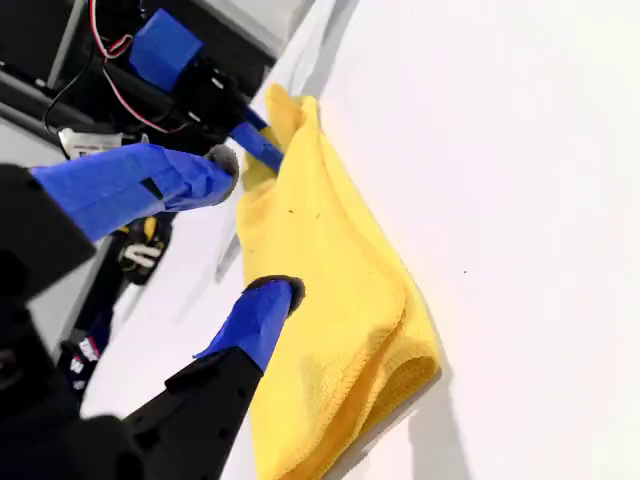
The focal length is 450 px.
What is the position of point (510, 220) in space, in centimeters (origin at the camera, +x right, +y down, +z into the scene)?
(7.6, -0.7, 18.3)

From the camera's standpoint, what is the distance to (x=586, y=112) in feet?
0.58

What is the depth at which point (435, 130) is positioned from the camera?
0.26 m

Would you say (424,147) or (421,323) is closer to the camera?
(421,323)

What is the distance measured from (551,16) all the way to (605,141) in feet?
0.29

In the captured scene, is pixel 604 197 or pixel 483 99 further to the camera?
pixel 483 99

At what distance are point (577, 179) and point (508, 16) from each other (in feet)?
0.41

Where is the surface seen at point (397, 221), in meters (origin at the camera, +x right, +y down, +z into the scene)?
(0.041, -0.010, 0.249)

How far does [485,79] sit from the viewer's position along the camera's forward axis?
0.24 m

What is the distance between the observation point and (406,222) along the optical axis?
0.791 feet

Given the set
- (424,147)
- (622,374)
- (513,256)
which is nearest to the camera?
(622,374)

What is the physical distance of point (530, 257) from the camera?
0.17m

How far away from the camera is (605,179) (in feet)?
0.51

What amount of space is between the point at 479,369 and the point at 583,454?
4.4cm

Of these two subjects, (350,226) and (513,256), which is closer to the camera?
(513,256)

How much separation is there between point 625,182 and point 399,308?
0.09 m

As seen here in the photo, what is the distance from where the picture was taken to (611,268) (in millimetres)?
142

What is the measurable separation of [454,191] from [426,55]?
131 mm

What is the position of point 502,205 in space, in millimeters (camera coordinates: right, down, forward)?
(75, -14, 190)

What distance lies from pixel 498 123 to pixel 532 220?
0.204 feet

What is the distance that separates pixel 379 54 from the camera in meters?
0.37

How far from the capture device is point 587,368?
13.5 cm

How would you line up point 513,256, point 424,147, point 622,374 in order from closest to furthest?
point 622,374, point 513,256, point 424,147
